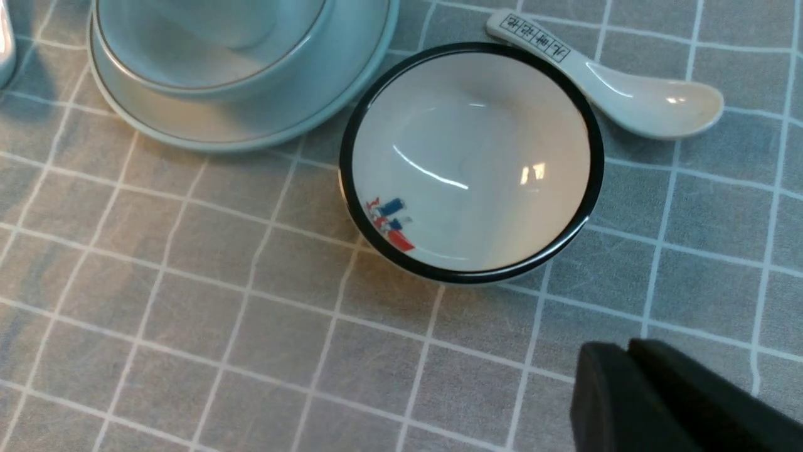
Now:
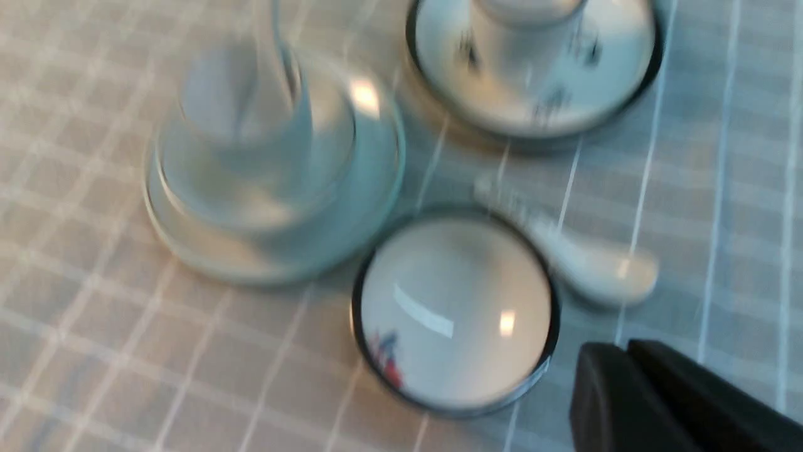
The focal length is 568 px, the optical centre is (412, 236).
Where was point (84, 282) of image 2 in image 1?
[37, 166]
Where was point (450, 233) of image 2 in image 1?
[460, 71]
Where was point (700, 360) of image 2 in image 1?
[770, 209]
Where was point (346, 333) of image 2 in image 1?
[340, 200]
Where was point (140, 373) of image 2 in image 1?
[111, 264]
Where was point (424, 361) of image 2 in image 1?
[435, 228]
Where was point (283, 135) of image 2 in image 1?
out of view
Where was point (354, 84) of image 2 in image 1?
out of view
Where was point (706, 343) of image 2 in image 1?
[777, 188]
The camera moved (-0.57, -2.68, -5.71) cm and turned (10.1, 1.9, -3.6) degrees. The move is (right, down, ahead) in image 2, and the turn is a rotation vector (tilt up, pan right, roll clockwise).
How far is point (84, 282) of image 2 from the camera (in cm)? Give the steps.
In image 1: (37, 166)
Lens distortion: small
Without the rotation = (37, 166) rotated by (-10.1, -1.9, 3.6) degrees = (15, 242)
Parallax in x = 15 - 84 = -69 px
Pixels from centre = 15 - 412 = -397 px
Depth = (focal length × move right - pixels from centre × move ahead) / parallax = (568 × (-0.57) - (-397) × (-5.71)) / (-69) = (-323.76 - 2266.87) / (-69) = -2590.63 / (-69) = 37.5 cm
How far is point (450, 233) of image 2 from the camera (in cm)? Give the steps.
In image 1: (460, 71)
Lens distortion: small
Without the rotation = (460, 71) rotated by (-10.1, -1.9, 3.6) degrees = (447, 178)
Parallax in y = 178 - 233 = -55 px
Pixels from centre = 178 - 236 = -58 px
Depth = (focal length × move down - pixels from centre × move ahead) / parallax = (568 × (-2.68) - (-58) × (-5.71)) / (-55) = (-1522.24 - 331.18) / (-55) = -1853.42 / (-55) = 33.7 cm
